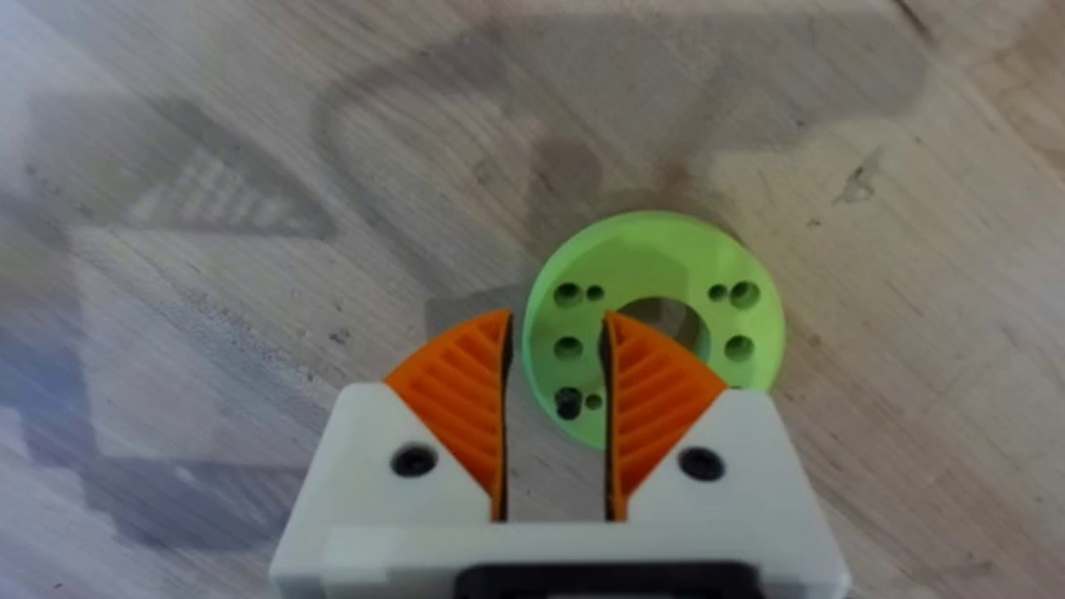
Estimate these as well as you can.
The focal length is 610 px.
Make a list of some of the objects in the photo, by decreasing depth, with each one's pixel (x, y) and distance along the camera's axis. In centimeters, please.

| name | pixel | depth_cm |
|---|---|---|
| black screw | [568, 401] | 18.0 |
| green plastic disc | [621, 262] | 16.6 |
| black screw | [410, 460] | 11.4 |
| black screw | [698, 463] | 11.2 |

